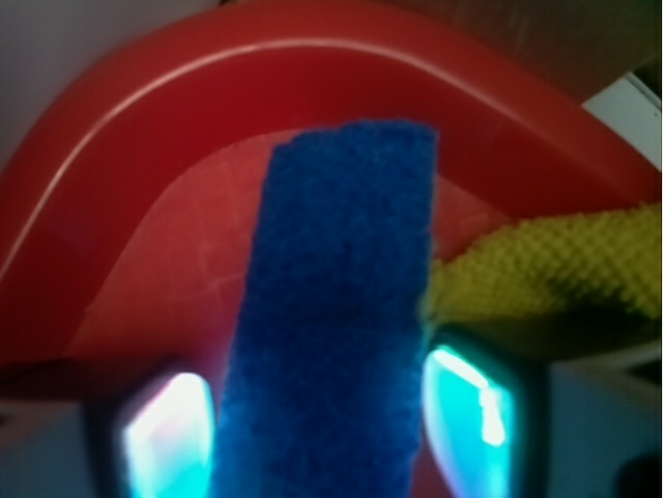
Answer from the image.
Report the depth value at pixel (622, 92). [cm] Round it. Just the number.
7

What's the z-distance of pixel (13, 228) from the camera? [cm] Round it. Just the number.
5

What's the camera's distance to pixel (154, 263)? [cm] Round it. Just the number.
7

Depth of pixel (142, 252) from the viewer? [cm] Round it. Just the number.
7

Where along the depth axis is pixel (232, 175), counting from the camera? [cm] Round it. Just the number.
7

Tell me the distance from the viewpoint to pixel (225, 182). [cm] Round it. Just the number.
7

